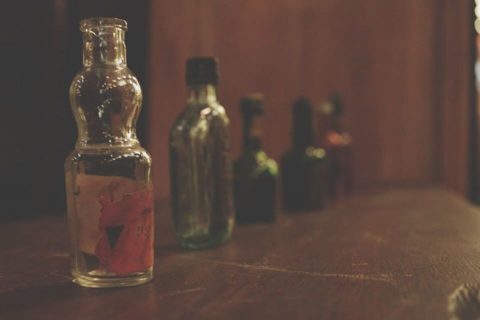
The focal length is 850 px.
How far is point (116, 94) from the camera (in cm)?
42.8
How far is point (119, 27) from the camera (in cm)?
42.9
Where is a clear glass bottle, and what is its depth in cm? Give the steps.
Position in the image: (109, 166)
Endpoints: (103, 18), (113, 284)
Size in pixels = √((113 - 103)² + (284 - 18)²) = 266 px
Real size ≈ 13.3 cm
Depth = focal length · real size / size in pixels = 850 · 13.3 / 266 = 42.5 cm
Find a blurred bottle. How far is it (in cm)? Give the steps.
Position in the image: (201, 162)
Endpoints: (201, 57), (201, 248)
Size in pixels = 248 - 57 = 191 px
Real size ≈ 11.4 cm
Depth = focal length · real size / size in pixels = 850 · 11.4 / 191 = 50.7 cm
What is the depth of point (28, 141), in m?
0.809
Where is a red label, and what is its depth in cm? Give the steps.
Position in the image: (127, 233)
Endpoints: (121, 274), (132, 194)
Size in pixels = √((132 - 121)² + (274 - 194)²) = 81 px
Real size ≈ 4.0 cm
Depth = focal length · real size / size in pixels = 850 · 4.0 / 81 = 42.0 cm
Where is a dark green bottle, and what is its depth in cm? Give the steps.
Position in the image: (254, 169)
Endpoints: (251, 94), (255, 222)
Size in pixels = √((255 - 251)² + (222 - 94)²) = 128 px
Real size ≈ 9.1 cm
Depth = focal length · real size / size in pixels = 850 · 9.1 / 128 = 60.4 cm
